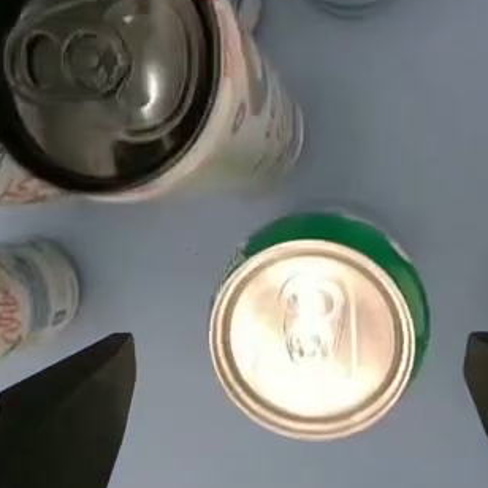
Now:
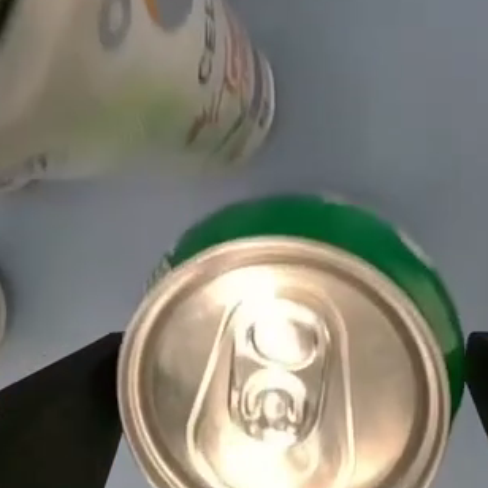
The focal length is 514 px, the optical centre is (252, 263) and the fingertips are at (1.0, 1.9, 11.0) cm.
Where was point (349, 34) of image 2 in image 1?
[364, 87]
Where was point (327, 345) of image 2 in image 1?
[342, 307]
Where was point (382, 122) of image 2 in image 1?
[387, 155]
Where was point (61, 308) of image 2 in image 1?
[121, 295]
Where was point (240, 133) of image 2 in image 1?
[280, 163]
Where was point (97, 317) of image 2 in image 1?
[152, 303]
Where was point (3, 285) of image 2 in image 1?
[77, 276]
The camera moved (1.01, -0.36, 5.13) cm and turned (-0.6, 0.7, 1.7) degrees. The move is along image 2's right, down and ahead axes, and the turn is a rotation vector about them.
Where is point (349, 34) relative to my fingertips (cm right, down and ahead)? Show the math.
In image 1: (364, 87)
Lens distortion: small
Corrected for the turn = (364, 87) rotated by (0.6, -0.7, -1.7) degrees = (352, 78)
Shift in y = 78 − 34 = 44 px
Pixels from centre = 78 − 263 = -185 px
Depth = (focal length × move down − pixels from centre × move ahead) ÷ shift = (514 × (-0.36) − (-185) × 5.13) ÷ 44 = (-185.04 − (-949.05)) ÷ 44 = 764.01 ÷ 44 = 17.4 cm
Right of the camera = (x − centre x) × depth ÷ focal length = (349 − 252) × 17.4 ÷ 514 = 3.3 cm
Down from the camera = (y − centre y) × depth ÷ focal length = (34 − 263) × 17.4 ÷ 514 = -7.8 cm
From the fingertips = (right, down, depth) − fingertips = (3.3, -7.8, 17.4) − (1.0, 1.9, 11.0) = (2.3, -9.7, 6.4) cm
Would the fingertips close on that exact spot? no
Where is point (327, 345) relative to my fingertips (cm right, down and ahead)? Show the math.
In image 1: (342, 307)
Lens distortion: small
Corrected for the turn = (342, 307) rotated by (0.6, -0.7, -1.7) degrees = (337, 299)
Shift in y = 299 − 345 = -46 px
Pixels from centre = 299 − 263 = 36 px
Depth = (focal length × move down − pixels from centre × move ahead) ÷ shift = (514 × (-0.36) − 36 × 5.13) ÷ (-46) = (-185.04 − 184.68) ÷ (-46) = -369.72 ÷ (-46) = 8.0 cm
Right of the camera = (x − centre x) × depth ÷ focal length = (327 − 252) × 8.0 ÷ 514 = 1.2 cm
Down from the camera = (y − centre y) × depth ÷ focal length = (345 − 263) × 8.0 ÷ 514 = 1.3 cm
From the fingertips = (right, down, depth) − fingertips = (1.2, 1.3, 8.0) − (1.0, 1.9, 11.0) = (0.2, -0.6, -3.0) cm
Would the fingertips close on that exact spot? maybe
